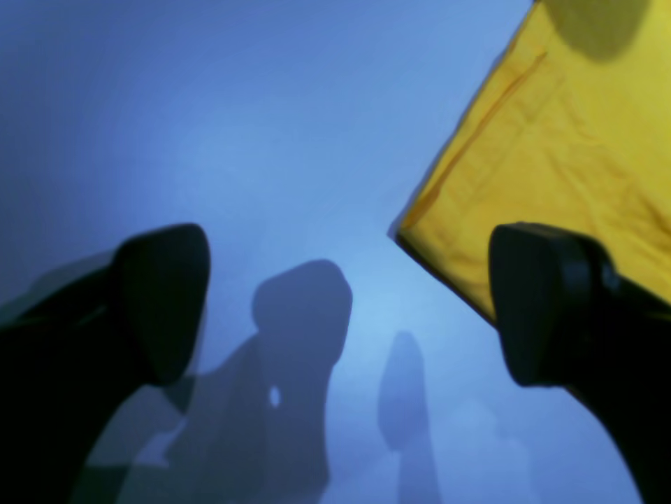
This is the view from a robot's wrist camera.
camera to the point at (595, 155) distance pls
Looks like 24.2 centimeters.
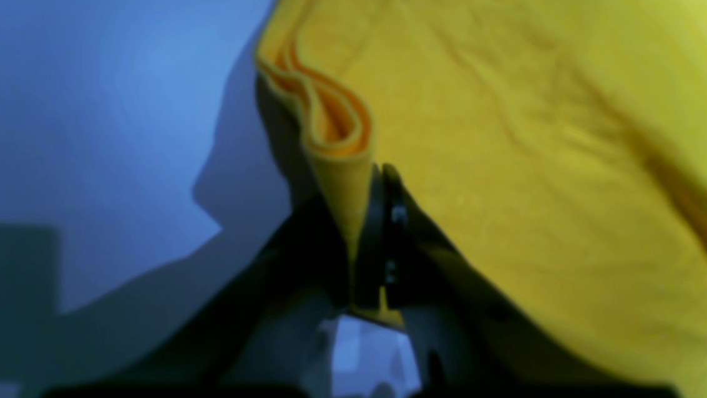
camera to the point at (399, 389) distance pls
Looks like 13.1 centimeters.
